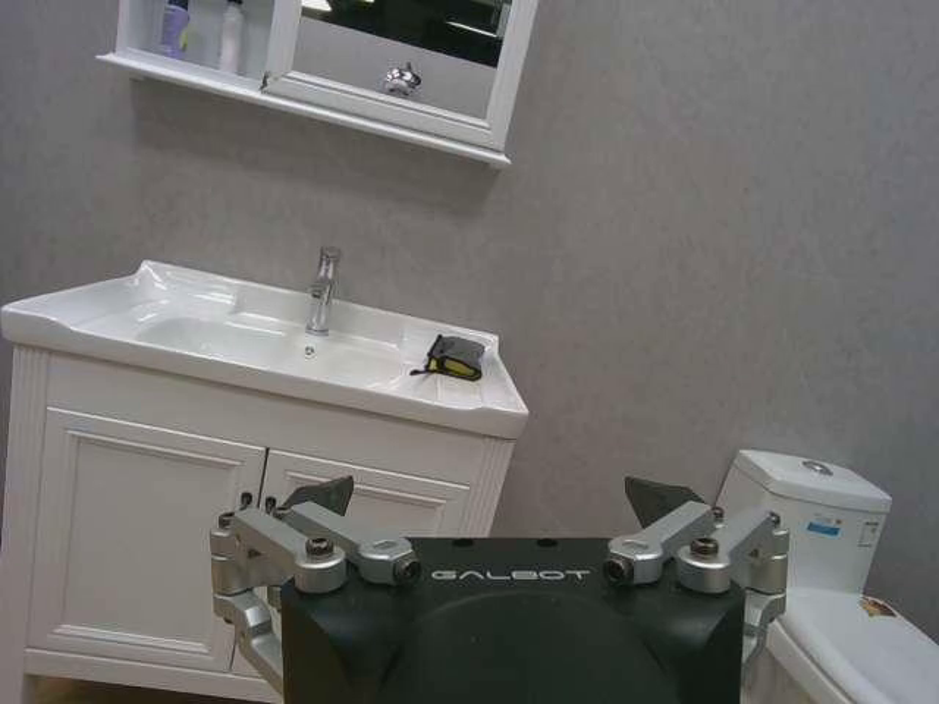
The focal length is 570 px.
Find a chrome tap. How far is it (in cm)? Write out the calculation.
Pixel: (324, 286)
Opposite edges: (315, 333), (330, 246)
Span in pixels = √((330 − 315)² + (333 − 246)²) = 88 px
Real span ≈ 18.6 cm
Distance = focal length × real span / span in pixels = 570 × 18.6 / 88 = 120.5 cm
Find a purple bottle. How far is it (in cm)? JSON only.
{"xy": [170, 37], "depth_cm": 104.3}
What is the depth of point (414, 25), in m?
1.08
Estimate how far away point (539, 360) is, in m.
1.33
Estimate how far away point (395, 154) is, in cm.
119.6
